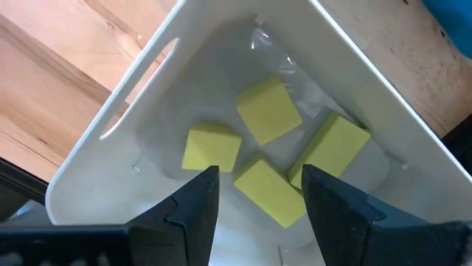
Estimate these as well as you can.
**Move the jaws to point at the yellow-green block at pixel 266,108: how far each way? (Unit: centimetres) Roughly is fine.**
Move the gripper 1 cm to the right and 2 cm up.

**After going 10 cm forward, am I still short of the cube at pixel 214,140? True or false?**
False.

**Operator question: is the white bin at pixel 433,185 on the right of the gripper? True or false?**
True.

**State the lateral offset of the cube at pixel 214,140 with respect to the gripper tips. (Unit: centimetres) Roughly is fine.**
From here, 3 cm to the left.

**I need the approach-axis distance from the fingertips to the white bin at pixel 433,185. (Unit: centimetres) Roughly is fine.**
Around 4 cm forward.

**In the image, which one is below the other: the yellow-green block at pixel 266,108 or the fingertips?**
The fingertips appear below the yellow-green block at pixel 266,108 in the image.

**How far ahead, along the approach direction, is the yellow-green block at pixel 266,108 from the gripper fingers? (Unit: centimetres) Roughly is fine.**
Roughly 5 cm ahead of the tips.

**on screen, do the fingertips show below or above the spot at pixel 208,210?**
In the image, the fingertips are above the spot at pixel 208,210.

